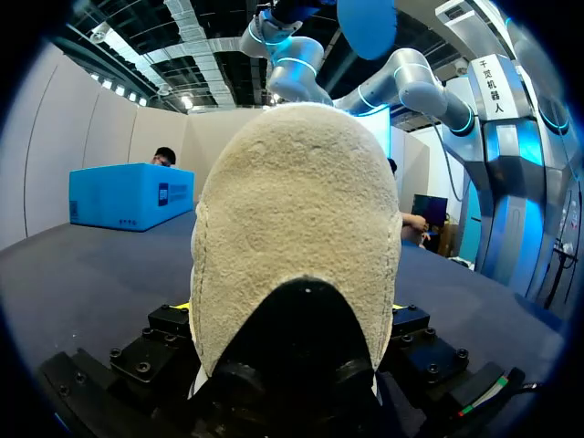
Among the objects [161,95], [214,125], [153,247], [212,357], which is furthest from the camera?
[161,95]

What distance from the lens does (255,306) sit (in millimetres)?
54

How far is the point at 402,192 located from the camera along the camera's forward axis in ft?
7.564

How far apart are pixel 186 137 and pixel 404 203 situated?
3.176 m

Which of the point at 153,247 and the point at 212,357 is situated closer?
the point at 212,357

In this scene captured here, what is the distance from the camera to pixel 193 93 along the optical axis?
3.904m

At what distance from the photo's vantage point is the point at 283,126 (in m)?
0.063

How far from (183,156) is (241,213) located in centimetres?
278.4

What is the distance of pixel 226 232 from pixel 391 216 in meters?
0.059

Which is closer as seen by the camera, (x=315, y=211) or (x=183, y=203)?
(x=315, y=211)

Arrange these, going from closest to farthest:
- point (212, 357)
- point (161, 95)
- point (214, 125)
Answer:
1. point (212, 357)
2. point (214, 125)
3. point (161, 95)

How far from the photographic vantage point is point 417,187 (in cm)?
242.3

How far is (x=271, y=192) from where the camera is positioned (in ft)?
0.202

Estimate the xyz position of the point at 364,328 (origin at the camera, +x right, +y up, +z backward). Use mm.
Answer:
(25, -35, -54)

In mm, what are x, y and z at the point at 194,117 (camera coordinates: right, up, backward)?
(-1339, 1487, -2170)

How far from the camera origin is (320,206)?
0.200 feet

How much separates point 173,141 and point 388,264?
112.57 inches

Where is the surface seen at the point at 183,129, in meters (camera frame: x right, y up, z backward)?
(-1.494, 1.322, -2.176)

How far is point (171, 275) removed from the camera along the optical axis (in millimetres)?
182

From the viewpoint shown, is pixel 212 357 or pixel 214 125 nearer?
pixel 212 357

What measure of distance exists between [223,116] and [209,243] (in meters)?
2.697

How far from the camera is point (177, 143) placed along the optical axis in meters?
2.172

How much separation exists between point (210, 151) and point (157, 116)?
0.961 metres
